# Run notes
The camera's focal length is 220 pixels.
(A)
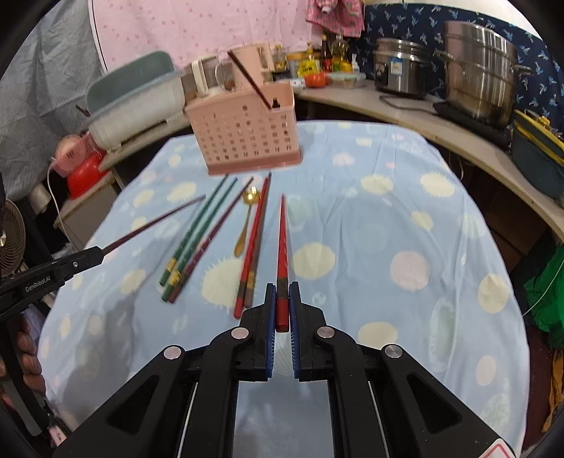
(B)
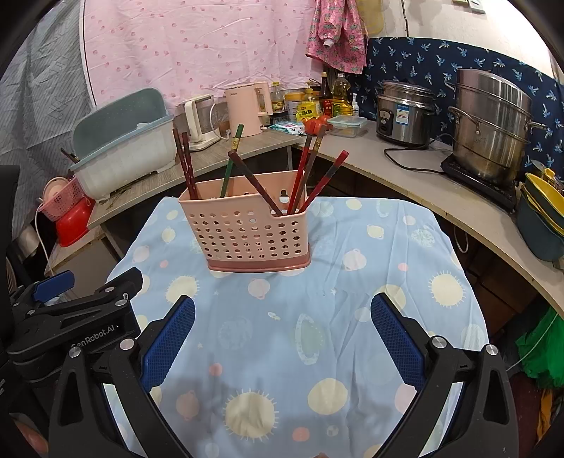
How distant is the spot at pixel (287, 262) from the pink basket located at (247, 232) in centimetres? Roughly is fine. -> approx. 9 centimetres
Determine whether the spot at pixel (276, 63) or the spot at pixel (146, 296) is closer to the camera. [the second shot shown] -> the spot at pixel (146, 296)
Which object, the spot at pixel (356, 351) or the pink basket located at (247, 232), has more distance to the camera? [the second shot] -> the pink basket located at (247, 232)
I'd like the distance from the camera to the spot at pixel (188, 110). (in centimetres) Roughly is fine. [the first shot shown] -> approx. 31 centimetres
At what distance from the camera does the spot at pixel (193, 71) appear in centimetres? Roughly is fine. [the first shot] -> approx. 64 centimetres
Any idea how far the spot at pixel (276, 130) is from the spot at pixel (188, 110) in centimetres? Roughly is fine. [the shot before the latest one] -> approx. 16 centimetres
